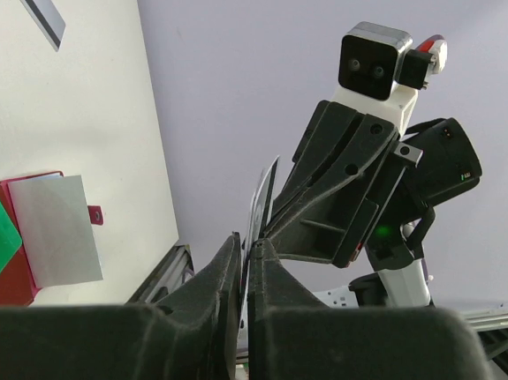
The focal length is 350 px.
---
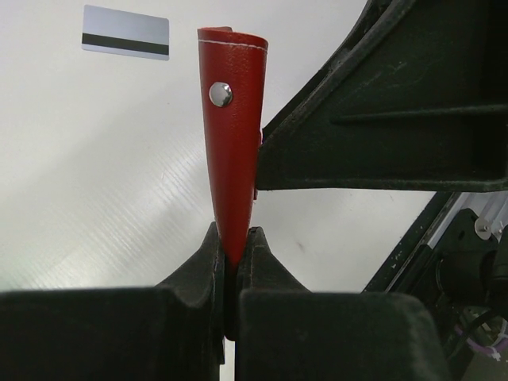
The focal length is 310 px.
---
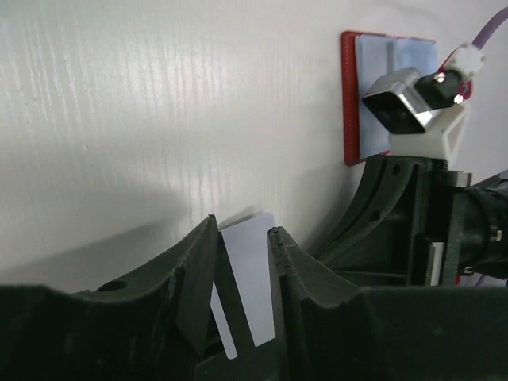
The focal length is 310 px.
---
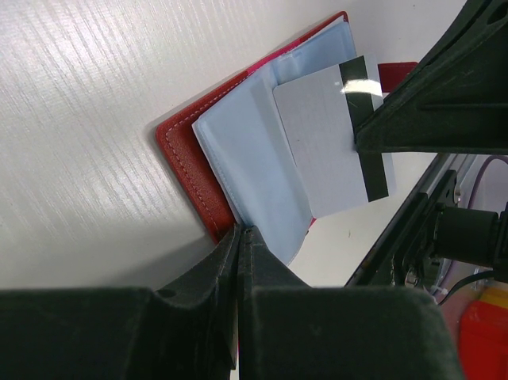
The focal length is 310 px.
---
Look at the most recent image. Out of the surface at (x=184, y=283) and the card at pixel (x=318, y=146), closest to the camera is the surface at (x=184, y=283).
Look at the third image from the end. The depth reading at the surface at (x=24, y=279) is 253mm.
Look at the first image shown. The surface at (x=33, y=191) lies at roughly 297mm from the camera.
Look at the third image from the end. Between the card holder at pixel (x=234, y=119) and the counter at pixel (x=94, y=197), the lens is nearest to the card holder.
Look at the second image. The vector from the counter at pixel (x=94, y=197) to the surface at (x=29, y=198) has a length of 51mm.
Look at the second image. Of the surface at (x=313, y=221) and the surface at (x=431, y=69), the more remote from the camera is the surface at (x=313, y=221).
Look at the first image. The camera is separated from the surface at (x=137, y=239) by 570mm.
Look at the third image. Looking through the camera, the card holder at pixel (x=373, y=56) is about 250mm away.
